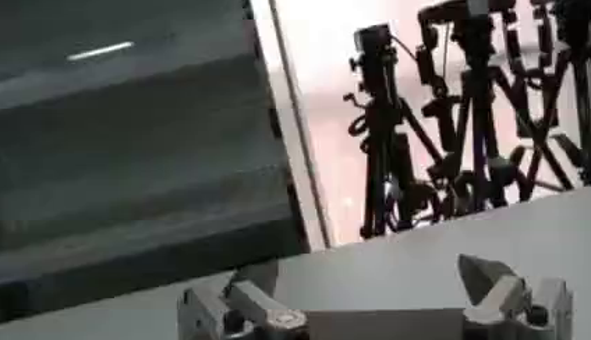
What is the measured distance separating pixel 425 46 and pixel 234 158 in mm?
623

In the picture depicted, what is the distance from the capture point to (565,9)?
1112 millimetres

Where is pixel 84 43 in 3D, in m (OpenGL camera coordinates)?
(-0.580, 0.350, -1.348)

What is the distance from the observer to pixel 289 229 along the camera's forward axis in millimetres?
1358

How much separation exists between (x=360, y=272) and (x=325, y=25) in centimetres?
122.2

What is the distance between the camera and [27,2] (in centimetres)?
133.5

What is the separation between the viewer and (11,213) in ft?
4.64

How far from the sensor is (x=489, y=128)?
3.762ft

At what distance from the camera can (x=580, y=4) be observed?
1.09 m

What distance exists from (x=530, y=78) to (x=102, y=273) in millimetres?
1373

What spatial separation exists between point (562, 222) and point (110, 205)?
4.082 feet

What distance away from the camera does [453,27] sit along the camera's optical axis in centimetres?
112.0

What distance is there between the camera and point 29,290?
4.691 ft

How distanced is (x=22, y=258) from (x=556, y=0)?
147.1 cm

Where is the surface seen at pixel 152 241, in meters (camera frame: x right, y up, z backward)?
(-0.306, -0.157, -1.040)

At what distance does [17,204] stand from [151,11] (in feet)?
2.20

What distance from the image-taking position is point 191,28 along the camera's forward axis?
4.367ft

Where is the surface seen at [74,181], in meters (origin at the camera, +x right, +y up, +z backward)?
(-0.623, -0.034, -1.389)

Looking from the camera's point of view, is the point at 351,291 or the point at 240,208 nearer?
the point at 351,291

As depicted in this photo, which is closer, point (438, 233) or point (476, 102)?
point (438, 233)

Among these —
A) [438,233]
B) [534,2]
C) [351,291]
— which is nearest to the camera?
[351,291]

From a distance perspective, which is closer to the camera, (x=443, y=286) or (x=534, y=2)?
(x=443, y=286)

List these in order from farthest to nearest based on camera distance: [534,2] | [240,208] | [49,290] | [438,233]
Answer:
[49,290] → [534,2] → [240,208] → [438,233]
